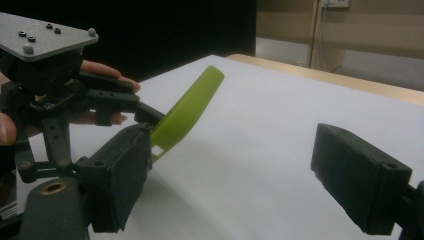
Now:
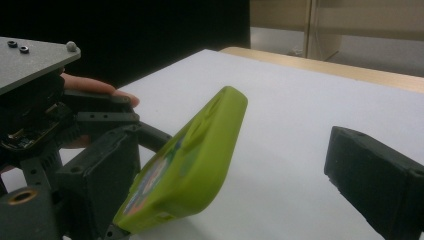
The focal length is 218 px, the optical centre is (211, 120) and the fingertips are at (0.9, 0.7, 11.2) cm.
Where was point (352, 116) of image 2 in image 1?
[346, 120]
